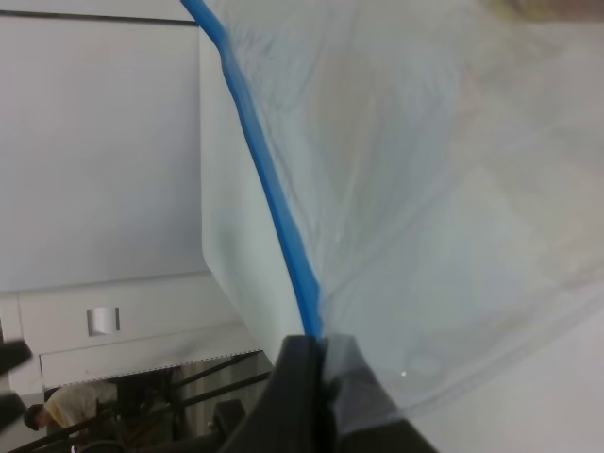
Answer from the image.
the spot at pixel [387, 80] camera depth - 36.5 cm
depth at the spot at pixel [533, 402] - 27.8 cm
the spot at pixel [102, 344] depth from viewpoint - 143.1 cm
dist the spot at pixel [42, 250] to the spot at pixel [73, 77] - 25.5 cm
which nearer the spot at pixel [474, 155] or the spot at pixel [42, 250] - the spot at pixel [474, 155]
